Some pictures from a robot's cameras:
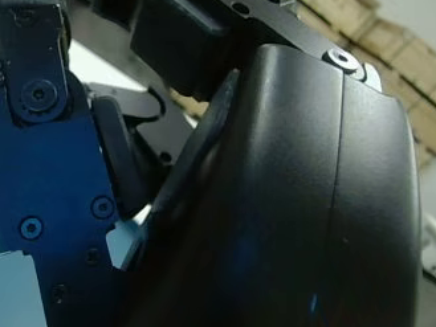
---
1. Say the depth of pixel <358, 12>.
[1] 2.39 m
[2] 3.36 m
[2] 3.36 m
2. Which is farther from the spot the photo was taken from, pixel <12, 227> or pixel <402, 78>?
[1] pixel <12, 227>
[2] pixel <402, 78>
[2] pixel <402, 78>
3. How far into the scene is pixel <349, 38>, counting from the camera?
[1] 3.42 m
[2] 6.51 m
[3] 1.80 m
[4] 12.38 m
[1] 3.42 m
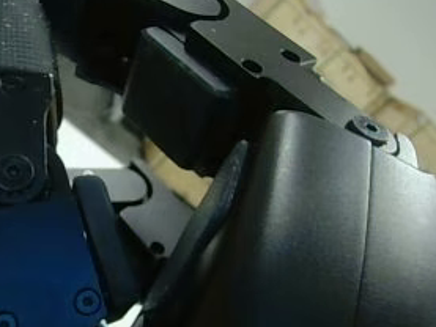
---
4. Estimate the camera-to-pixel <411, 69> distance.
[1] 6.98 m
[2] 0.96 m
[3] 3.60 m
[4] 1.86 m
[3] 3.60 m
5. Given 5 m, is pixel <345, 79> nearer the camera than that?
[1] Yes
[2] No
[1] Yes
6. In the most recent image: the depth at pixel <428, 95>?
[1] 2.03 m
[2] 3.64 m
[2] 3.64 m
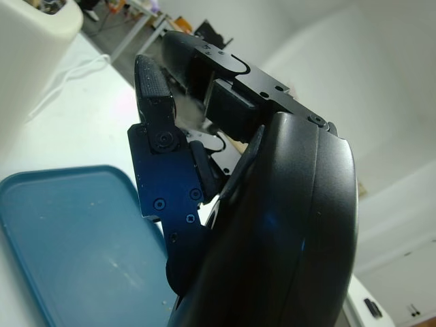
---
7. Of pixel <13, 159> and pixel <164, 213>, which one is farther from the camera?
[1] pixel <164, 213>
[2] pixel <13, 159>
[2] pixel <13, 159>
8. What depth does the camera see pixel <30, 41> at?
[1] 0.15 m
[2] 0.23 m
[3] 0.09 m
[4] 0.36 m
[1] 0.15 m
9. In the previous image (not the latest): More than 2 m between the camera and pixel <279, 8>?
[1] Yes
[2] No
[1] Yes
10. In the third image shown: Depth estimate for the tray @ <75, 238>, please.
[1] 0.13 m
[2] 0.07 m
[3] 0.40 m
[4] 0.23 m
[4] 0.23 m
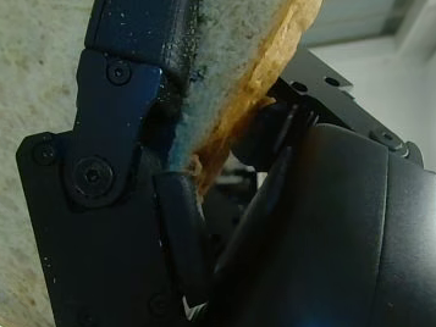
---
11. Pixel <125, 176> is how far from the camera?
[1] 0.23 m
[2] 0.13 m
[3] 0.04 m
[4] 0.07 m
[4] 0.07 m
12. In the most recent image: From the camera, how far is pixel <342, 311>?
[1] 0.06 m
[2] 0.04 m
[1] 0.06 m
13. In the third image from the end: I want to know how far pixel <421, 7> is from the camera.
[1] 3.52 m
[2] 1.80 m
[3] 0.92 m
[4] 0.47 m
[1] 3.52 m
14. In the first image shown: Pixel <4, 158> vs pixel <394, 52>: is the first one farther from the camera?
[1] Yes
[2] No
[2] No
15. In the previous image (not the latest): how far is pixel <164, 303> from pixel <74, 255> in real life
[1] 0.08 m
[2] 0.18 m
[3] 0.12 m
[3] 0.12 m
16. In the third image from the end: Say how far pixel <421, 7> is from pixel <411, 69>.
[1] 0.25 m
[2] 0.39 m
[2] 0.39 m
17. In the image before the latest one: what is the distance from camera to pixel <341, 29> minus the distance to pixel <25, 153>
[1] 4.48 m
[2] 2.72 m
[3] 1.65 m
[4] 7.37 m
[2] 2.72 m
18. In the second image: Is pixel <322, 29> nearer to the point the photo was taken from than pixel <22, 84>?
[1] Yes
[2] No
[2] No
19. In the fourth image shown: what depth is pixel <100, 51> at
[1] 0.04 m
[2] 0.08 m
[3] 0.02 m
[2] 0.08 m
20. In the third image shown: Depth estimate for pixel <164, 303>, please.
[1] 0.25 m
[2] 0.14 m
[1] 0.25 m
